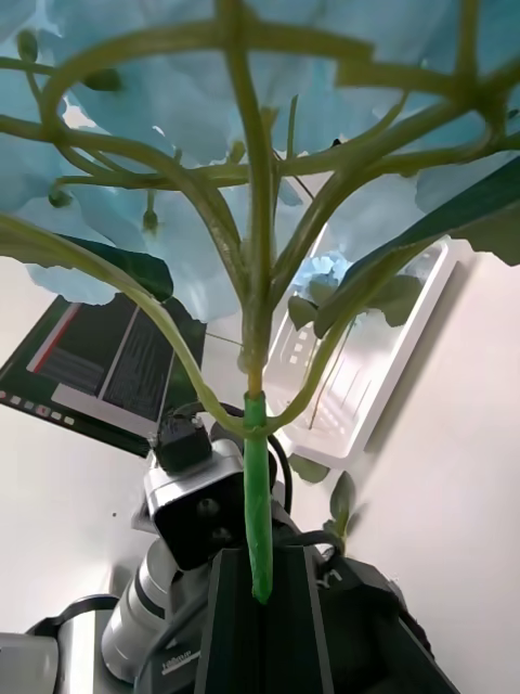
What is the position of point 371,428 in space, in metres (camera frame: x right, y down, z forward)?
(0.166, 0.115, 0.608)

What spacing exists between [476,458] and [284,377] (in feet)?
1.378

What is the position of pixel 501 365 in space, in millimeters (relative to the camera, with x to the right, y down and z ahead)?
(271, 19, 466)

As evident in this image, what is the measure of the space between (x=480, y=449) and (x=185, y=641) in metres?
0.393

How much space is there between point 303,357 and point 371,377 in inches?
7.08

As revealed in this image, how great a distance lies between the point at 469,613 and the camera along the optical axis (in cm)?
40.6

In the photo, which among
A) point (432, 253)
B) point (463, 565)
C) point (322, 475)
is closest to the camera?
point (463, 565)

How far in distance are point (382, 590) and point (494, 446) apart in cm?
32.7

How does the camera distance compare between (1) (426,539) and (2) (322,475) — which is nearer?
(1) (426,539)

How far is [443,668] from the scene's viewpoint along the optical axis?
0.414 m

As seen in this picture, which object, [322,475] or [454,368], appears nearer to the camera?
[454,368]

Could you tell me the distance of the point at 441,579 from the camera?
1.468 feet

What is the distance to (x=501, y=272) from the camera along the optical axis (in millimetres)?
508

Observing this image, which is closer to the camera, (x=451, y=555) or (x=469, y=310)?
(x=451, y=555)

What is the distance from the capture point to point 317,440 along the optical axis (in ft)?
2.136

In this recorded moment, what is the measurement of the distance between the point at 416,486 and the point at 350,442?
0.376ft

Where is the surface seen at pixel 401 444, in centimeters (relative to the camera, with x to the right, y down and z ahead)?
(19.8, 12.9, 57.2)

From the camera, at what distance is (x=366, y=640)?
173 millimetres

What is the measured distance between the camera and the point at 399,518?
53.3cm

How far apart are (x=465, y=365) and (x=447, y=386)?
0.034m

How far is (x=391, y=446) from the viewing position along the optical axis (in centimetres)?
59.0

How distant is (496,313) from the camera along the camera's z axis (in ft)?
1.624

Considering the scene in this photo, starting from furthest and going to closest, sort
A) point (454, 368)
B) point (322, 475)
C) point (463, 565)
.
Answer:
point (322, 475), point (454, 368), point (463, 565)
